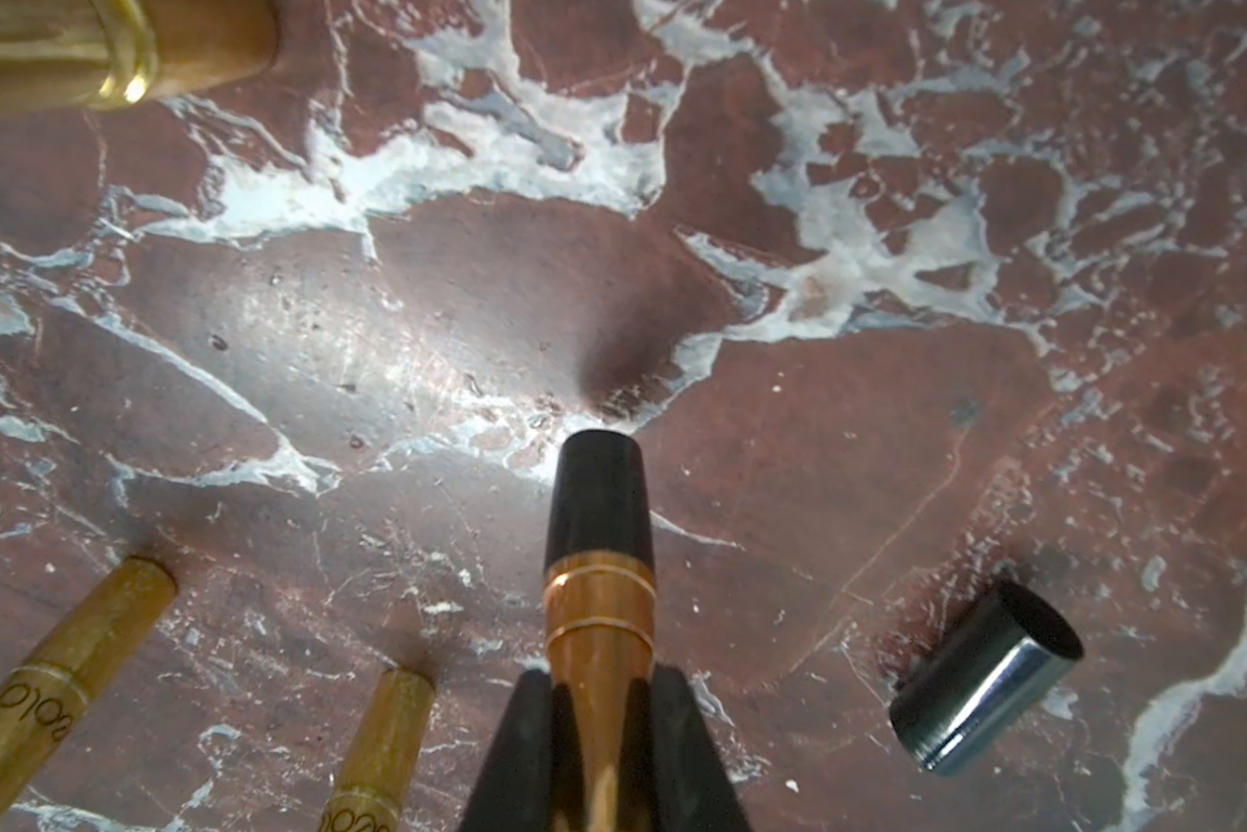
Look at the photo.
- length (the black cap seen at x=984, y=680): 51 mm
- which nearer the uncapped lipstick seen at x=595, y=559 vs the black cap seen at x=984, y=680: the uncapped lipstick
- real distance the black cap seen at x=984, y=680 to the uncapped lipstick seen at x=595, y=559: 112 mm
